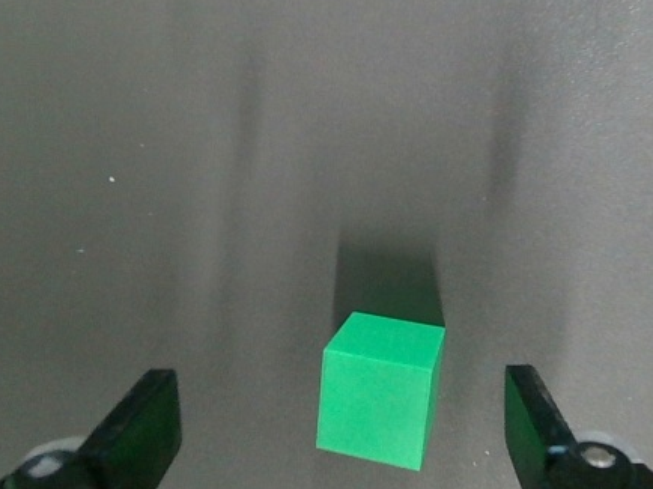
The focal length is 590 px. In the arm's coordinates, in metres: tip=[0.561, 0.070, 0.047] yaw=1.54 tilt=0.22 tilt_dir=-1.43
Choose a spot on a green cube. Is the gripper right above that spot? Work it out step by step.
Green cube: pixel (379, 391)
Spot straight below the gripper: (359, 381)
Gap right in the image ≈ 0.007 m
Gap up in the image ≈ -0.003 m
Image right, in the arm's axes = (cos(yaw), sin(yaw)) = (cos(1.54), sin(1.54)) = (0.031, 1.000)
Image up, in the arm's axes = (-sin(yaw), cos(yaw)) = (-1.000, 0.031)
Move = gap right × image right + gap up × image up = 0.007 × (0.031, 1.000) + (-0.003) × (-1.000, 0.031) = (0.003, 0.007) m
Target = tip + move = (0.561, 0.070) + (0.003, 0.007) = (0.564, 0.077) m
Length of the move = √(0.003² + 0.007²) = 0.008 m
Lined up (within 0.02 m)? 0.008 < 0.02, so yes
